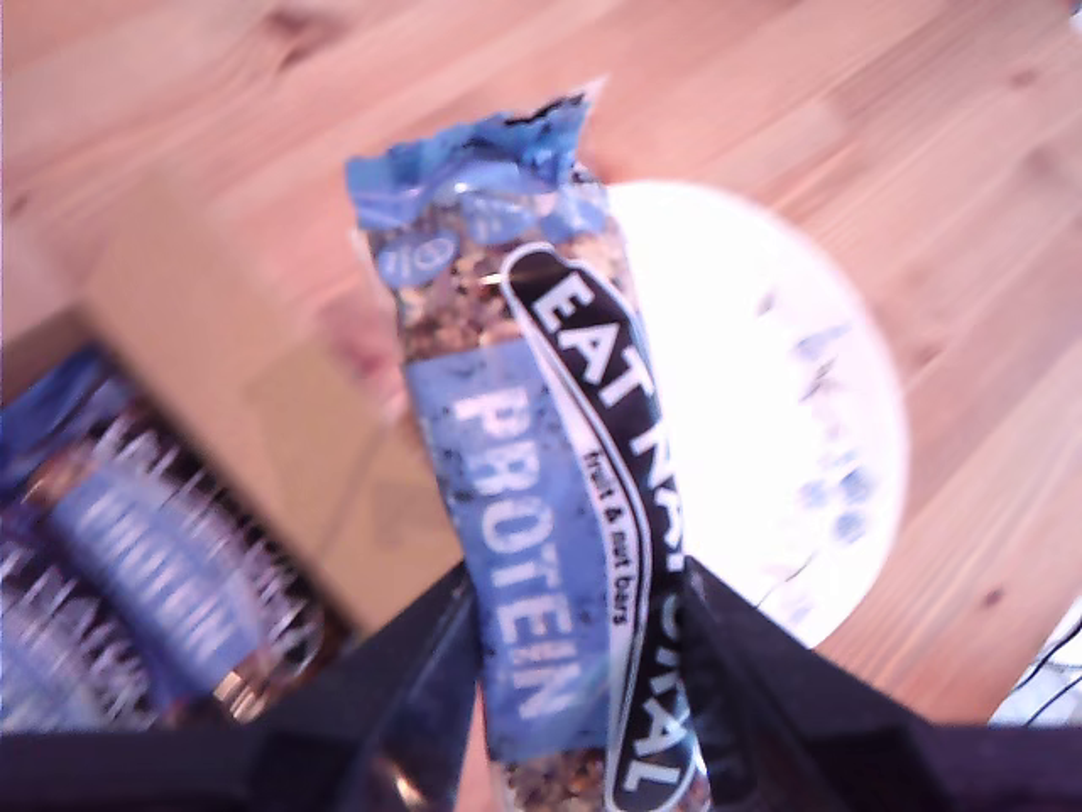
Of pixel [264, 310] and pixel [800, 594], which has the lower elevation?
Pixel [800, 594].
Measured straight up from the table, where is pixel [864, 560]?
36 millimetres.
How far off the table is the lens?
302 millimetres.
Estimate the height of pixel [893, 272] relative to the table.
0 millimetres.
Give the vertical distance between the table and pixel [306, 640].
63 millimetres.
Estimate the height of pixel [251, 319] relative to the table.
121 millimetres.
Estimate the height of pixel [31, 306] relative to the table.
0 millimetres.
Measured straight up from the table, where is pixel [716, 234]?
27 millimetres.
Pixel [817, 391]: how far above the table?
16 millimetres.
